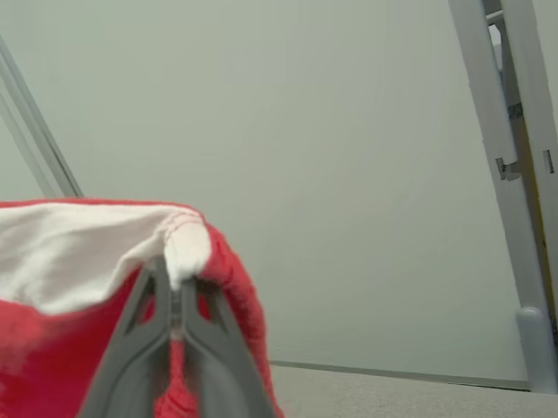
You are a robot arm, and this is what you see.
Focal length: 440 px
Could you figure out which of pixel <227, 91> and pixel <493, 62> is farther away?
Pixel <227, 91> is further.
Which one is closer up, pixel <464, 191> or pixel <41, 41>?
Pixel <464, 191>, by the look of it.
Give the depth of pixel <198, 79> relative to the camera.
Estimated at 34.7 in.
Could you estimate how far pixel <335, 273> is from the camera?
It's about 37.1 in away.
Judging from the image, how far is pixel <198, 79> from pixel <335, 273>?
It's about 18.8 in.
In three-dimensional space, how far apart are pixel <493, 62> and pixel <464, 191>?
7.6 in or so.
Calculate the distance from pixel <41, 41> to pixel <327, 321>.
approx 36.8 in
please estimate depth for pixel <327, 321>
Around 39.4 in.
